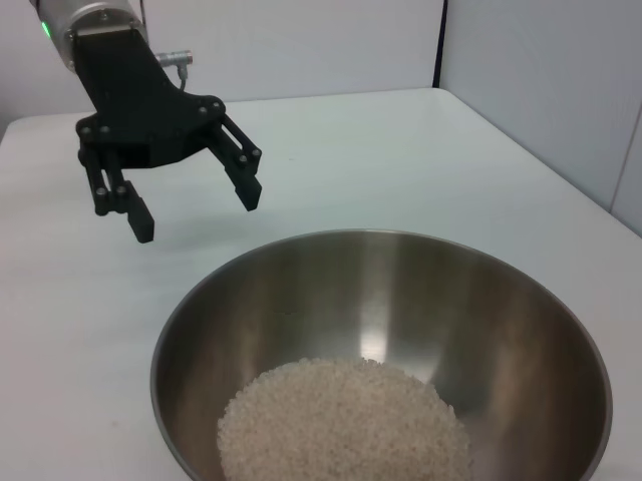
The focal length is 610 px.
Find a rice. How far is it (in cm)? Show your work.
Location: (341, 422)
Opposite edges: (220, 419), (456, 419)
Size in the image = 456 - 220 = 236 px
Real size ~ 14.3 cm
Distance = focal length * real size / size in the image = 610 * 14.3 / 236 = 37.0 cm
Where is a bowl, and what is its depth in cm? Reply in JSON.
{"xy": [401, 291], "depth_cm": 40.7}
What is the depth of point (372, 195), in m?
0.625
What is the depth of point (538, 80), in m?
0.683
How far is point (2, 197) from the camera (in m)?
0.600
